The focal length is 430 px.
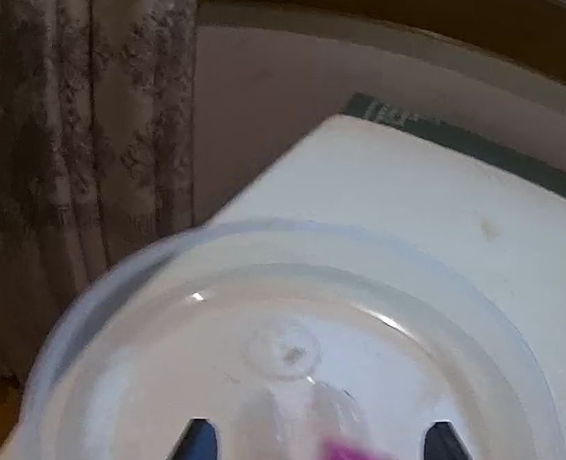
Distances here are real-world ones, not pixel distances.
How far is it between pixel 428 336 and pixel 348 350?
0.05 metres

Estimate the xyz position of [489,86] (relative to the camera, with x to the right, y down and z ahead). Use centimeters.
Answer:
(26.2, -20.0, 49.2)

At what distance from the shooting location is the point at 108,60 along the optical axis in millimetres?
542

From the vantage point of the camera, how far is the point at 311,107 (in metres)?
0.62

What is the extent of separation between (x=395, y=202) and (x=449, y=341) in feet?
0.47

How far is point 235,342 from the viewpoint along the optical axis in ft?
0.67

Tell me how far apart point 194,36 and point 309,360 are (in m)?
0.59

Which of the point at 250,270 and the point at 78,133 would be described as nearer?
the point at 250,270

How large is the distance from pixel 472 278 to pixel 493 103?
1.130 feet

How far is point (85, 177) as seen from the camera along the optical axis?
645 mm

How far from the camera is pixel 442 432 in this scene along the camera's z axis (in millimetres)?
95

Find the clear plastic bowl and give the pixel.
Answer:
(96, 304)

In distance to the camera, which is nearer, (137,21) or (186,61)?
(137,21)

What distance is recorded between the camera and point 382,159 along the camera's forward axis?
40.3 centimetres

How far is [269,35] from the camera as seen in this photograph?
0.59 meters

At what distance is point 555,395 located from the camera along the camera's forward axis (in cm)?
18.8

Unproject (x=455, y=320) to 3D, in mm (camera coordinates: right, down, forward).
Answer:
(101, 51, 230)

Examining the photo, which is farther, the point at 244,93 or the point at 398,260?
the point at 244,93
